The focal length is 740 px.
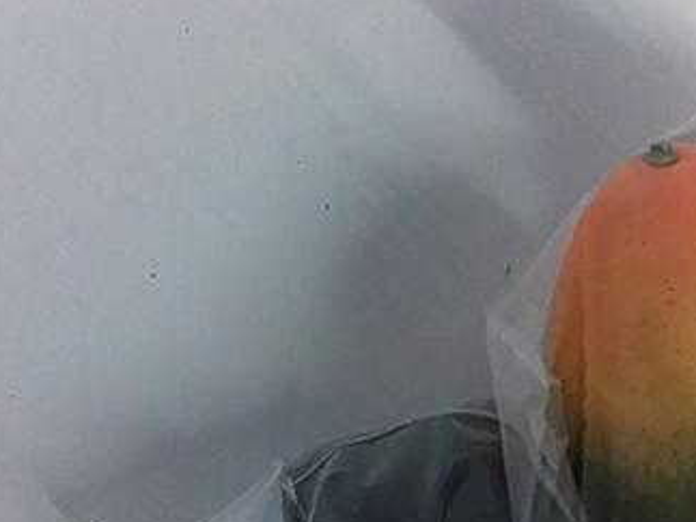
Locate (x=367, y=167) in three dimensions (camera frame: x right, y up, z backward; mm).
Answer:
(5, 25, -193)

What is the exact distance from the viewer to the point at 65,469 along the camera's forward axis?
0.158m

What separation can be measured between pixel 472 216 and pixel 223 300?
6.9 cm

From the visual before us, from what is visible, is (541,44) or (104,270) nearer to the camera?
(104,270)

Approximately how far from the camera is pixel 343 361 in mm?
177

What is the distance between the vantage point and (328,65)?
0.200 metres

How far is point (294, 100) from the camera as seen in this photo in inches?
7.66

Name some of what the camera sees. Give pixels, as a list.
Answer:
- orange fruit (686, 341)

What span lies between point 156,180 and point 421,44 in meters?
0.084

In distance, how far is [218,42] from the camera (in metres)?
0.196

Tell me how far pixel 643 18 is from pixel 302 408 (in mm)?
171

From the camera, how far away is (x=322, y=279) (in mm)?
181

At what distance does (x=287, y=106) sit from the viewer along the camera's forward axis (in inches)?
7.63

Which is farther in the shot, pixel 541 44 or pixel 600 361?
pixel 541 44

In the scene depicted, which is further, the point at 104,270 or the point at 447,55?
the point at 447,55

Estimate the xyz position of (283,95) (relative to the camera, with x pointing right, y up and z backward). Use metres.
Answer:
(-0.018, 0.044, -0.194)

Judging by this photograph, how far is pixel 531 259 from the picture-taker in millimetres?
193

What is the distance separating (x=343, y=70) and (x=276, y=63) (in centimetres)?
1.8
